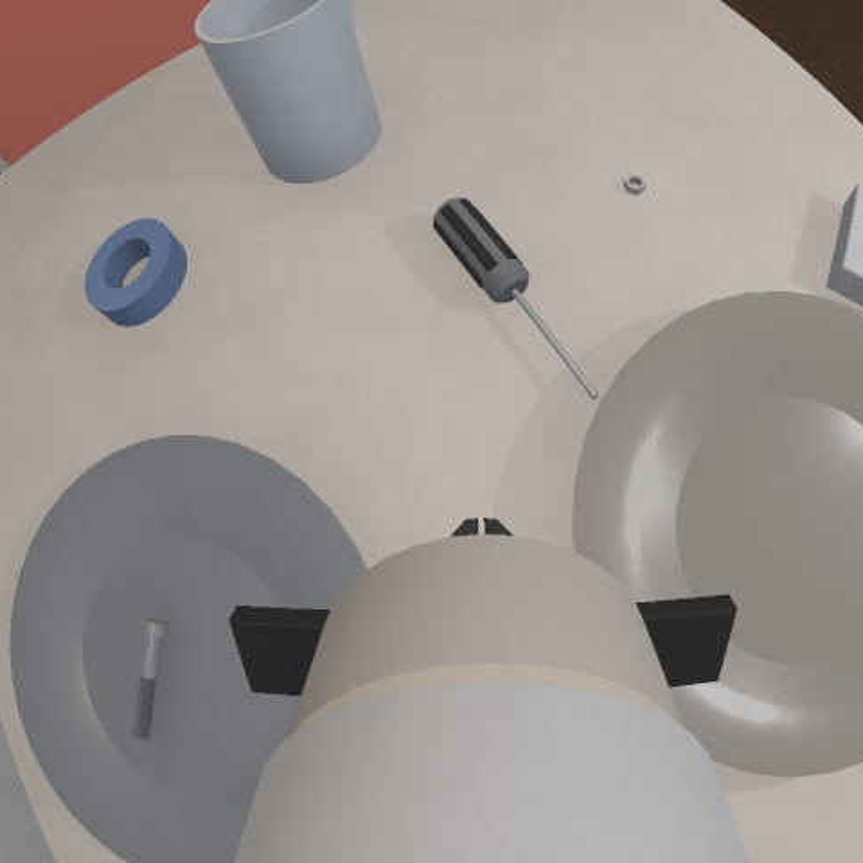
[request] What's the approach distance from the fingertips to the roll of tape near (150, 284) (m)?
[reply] Around 0.131 metres to go.
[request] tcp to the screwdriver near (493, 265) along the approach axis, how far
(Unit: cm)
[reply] 11.1 centimetres.
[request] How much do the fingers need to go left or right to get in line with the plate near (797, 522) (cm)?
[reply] Approximately 13.2 centimetres to the right.
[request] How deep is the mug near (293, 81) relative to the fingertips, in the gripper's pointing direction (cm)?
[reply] 12.8 centimetres from the fingertips.
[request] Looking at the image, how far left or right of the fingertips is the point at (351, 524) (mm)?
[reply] 53 millimetres to the left or so.
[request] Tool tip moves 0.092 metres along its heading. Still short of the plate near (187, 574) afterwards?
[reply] nope
